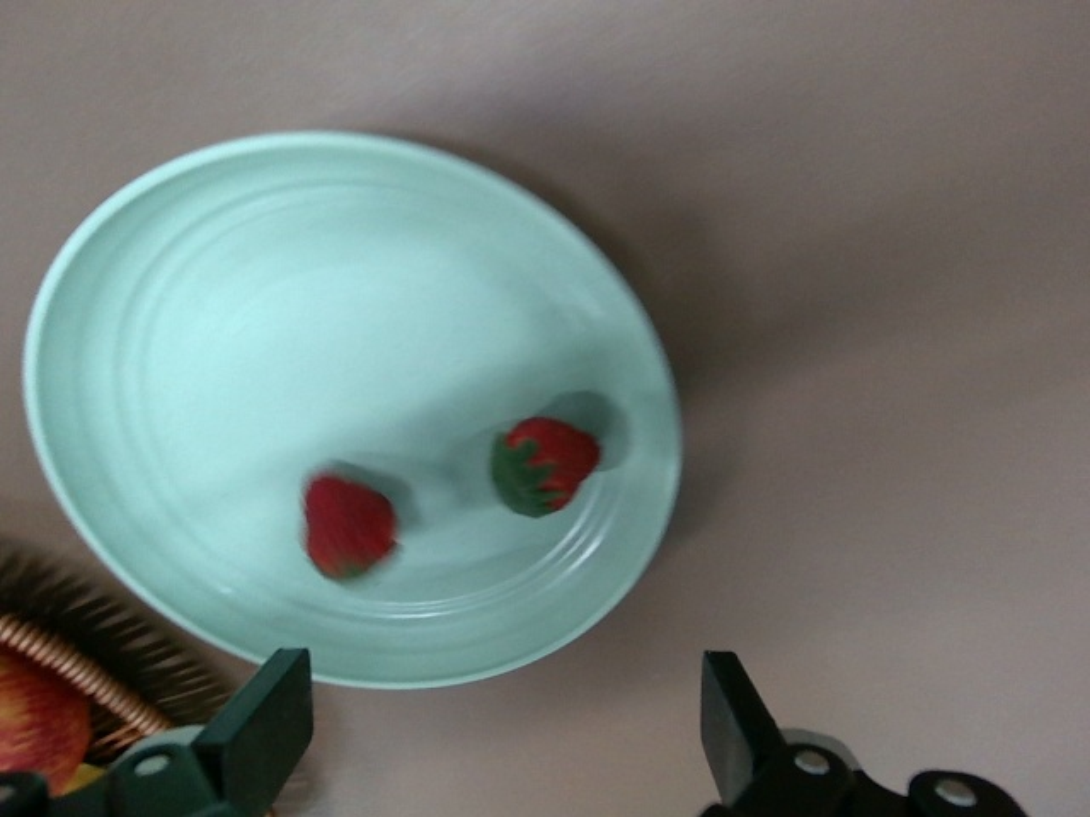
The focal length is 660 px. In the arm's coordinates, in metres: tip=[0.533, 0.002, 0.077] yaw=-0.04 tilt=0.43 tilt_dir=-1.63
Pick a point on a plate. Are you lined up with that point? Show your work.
Plate: pixel (290, 305)
Where the gripper would land: (521, 471)
Offset right in the picture ~ -0.070 m
Offset up in the picture ~ 0.066 m
Picture right, in the arm's axes = (cos(yaw), sin(yaw)) = (cos(-0.04), sin(-0.04)) = (0.999, -0.040)
Picture up, in the arm's axes = (-sin(yaw), cos(yaw)) = (0.040, 0.999)
Move = offset right * picture right + offset up * picture up = -0.070 * (0.999, -0.040) + 0.066 * (0.040, 0.999) = (-0.067, 0.069) m
Goal = tip + move = (0.533, 0.002) + (-0.067, 0.069) = (0.466, 0.071) m
Length of the move = sqrt((-0.067)**2 + 0.069**2) = 0.096 m
Lined up (within 0.02 m)? 0.096 >= 0.02, so no
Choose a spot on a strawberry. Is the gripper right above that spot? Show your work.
Strawberry: pixel (542, 458)
Where the gripper would land: (521, 471)
Offset right in the picture ~ 0.008 m
Offset up in the picture ~ 0.024 m
Picture right, in the arm's axes = (cos(yaw), sin(yaw)) = (cos(-0.04), sin(-0.04)) = (0.999, -0.040)
Picture up, in the arm's axes = (-sin(yaw), cos(yaw)) = (0.040, 0.999)
Move = offset right * picture right + offset up * picture up = 0.008 * (0.999, -0.040) + 0.024 * (0.040, 0.999) = (0.009, 0.024) m
Goal = tip + move = (0.533, 0.002) + (0.009, 0.024) = (0.542, 0.026) m
Length of the move = sqrt(0.009**2 + 0.024**2) = 0.026 m
Lined up (within 0.02 m)? 0.026 >= 0.02, so no
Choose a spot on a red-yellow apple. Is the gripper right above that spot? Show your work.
Red-yellow apple: pixel (43, 710)
Where the gripper would land: (521, 471)
Offset right in the picture ~ -0.176 m
Offset up in the picture ~ -0.072 m
Picture right, in the arm's axes = (cos(yaw), sin(yaw)) = (cos(-0.04), sin(-0.04)) = (0.999, -0.040)
Picture up, in the arm's axes = (-sin(yaw), cos(yaw)) = (0.040, 0.999)
Move = offset right * picture right + offset up * picture up = -0.176 * (0.999, -0.040) + (-0.072) * (0.040, 0.999) = (-0.179, -0.065) m
Goal = tip + move = (0.533, 0.002) + (-0.179, -0.065) = (0.354, -0.063) m
Length of the move = sqrt((-0.179)**2 + (-0.065)**2) = 0.190 m
Lined up (within 0.02 m)? 0.190 >= 0.02, so no
